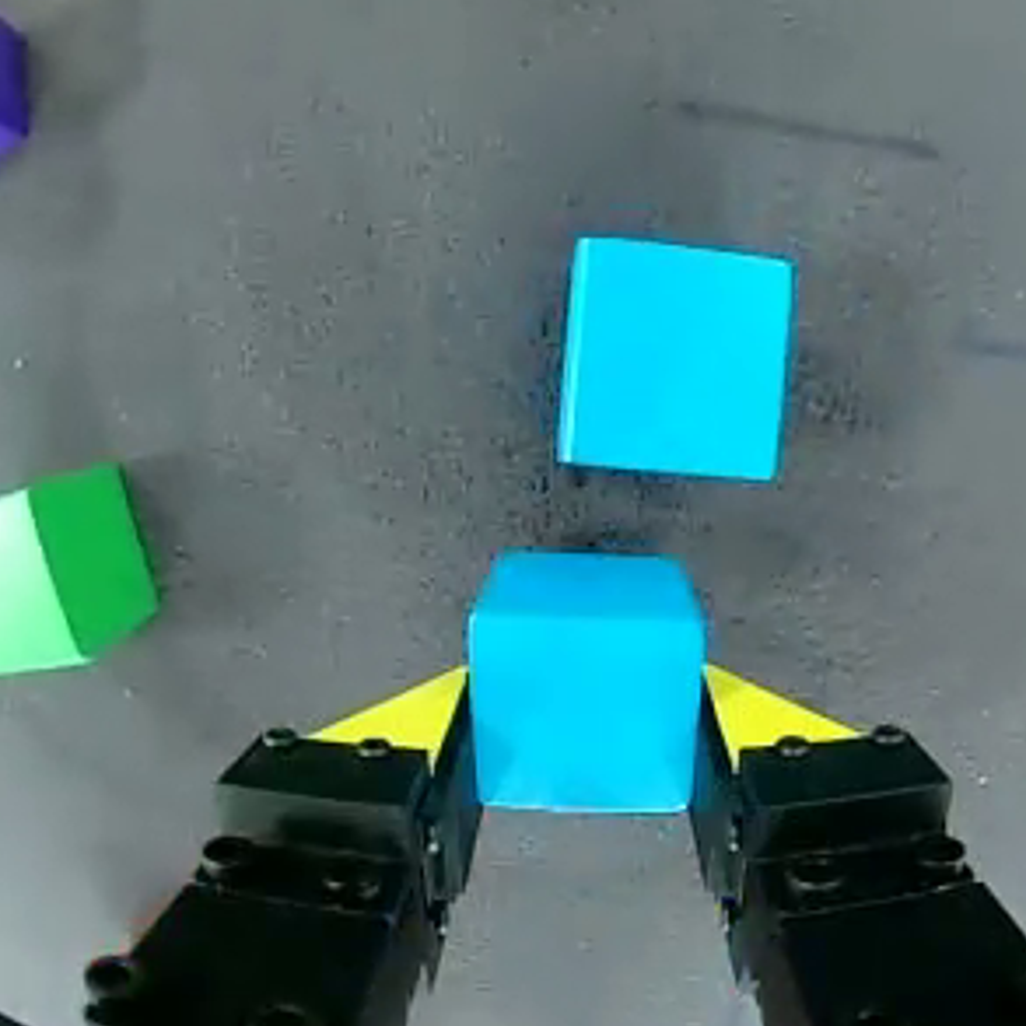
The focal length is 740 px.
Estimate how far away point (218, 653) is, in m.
0.122
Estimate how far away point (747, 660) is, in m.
0.129
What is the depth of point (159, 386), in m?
0.119
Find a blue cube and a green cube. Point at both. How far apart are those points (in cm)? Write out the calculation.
Blue cube: at (583, 646), depth ≈ 8.6 cm
Green cube: at (47, 583), depth ≈ 9.0 cm
Offset in the image plane ≈ 8.6 cm
Depth offset = 9.0 - 8.6 = 0.4 cm
Total distance = sqrt(offset in the image plane^2 + depth offset^2) = sqrt(8.6^2 + 0.4^2) = 8.6 cm
